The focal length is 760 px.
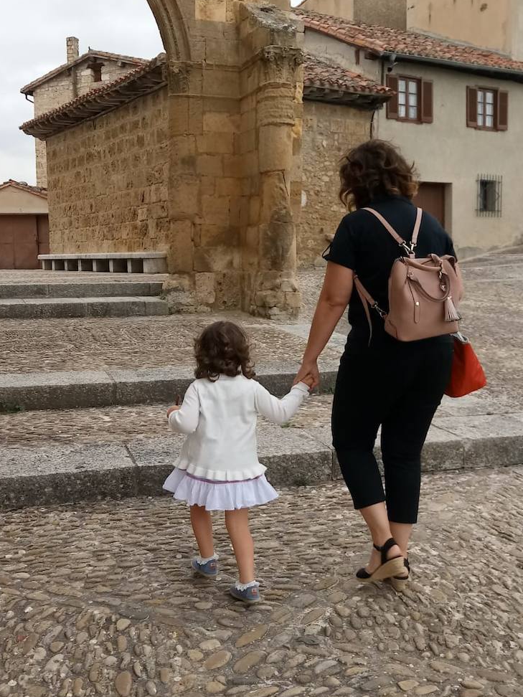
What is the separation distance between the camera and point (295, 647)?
2.54 m

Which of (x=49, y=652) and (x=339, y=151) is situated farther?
(x=339, y=151)

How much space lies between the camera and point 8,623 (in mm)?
2631

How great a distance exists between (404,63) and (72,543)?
20.2 m

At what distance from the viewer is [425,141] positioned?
70.2 ft

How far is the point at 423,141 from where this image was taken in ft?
70.0

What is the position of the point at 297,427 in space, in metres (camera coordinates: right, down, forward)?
(0.22, 0.49, 4.75)

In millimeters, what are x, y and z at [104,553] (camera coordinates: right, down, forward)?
(-652, 851, 3169)

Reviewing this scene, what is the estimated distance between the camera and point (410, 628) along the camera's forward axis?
2.67 metres

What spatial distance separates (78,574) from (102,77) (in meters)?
24.8

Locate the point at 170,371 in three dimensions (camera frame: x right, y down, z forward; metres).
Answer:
(-0.69, 0.17, 5.73)

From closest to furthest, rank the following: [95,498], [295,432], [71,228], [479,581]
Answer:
[479,581] → [95,498] → [295,432] → [71,228]

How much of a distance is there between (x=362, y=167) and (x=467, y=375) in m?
0.87

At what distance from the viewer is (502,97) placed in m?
22.6

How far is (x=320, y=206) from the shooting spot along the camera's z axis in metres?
19.1

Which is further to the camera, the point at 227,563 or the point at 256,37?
the point at 256,37

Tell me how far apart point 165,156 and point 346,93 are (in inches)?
273

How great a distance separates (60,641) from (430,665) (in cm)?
122

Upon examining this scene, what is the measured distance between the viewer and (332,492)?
13.0 ft

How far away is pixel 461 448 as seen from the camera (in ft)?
14.4

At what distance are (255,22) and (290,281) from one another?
300cm

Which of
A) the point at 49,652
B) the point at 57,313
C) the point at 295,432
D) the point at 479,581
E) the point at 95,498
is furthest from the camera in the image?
the point at 57,313
